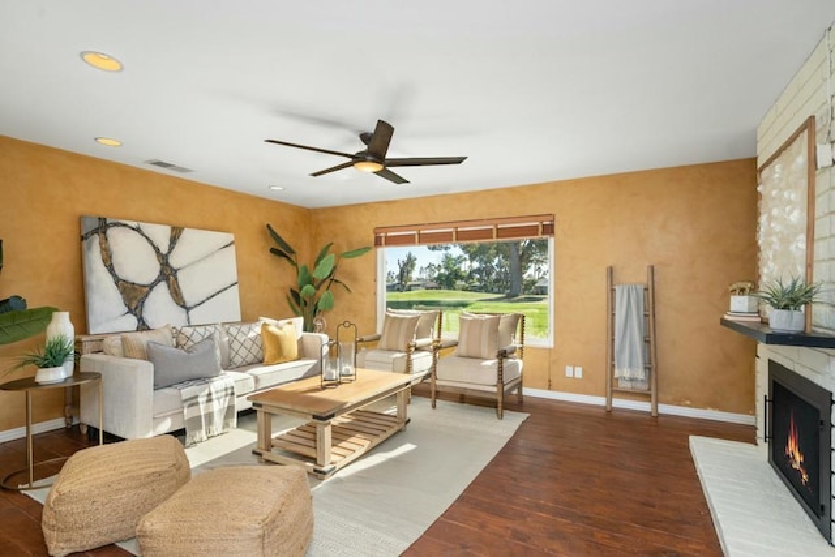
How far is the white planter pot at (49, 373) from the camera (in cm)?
284.2
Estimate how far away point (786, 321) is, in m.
2.071
